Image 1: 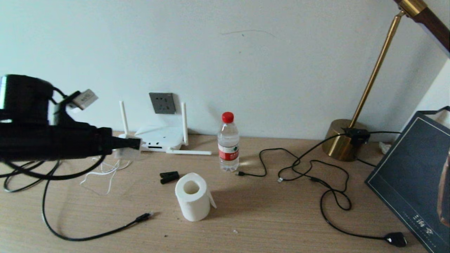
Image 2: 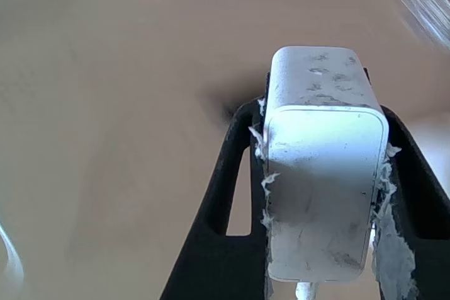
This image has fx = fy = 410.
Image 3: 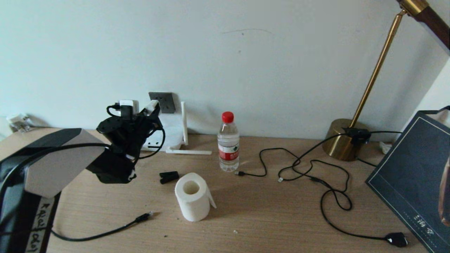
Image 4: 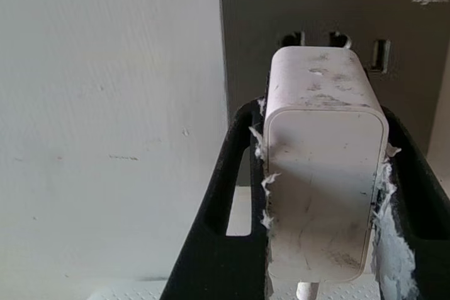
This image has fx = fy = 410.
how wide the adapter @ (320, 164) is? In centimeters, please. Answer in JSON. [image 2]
{"result_cm": 3.1}

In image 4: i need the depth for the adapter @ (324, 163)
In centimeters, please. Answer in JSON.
{"result_cm": 9.9}

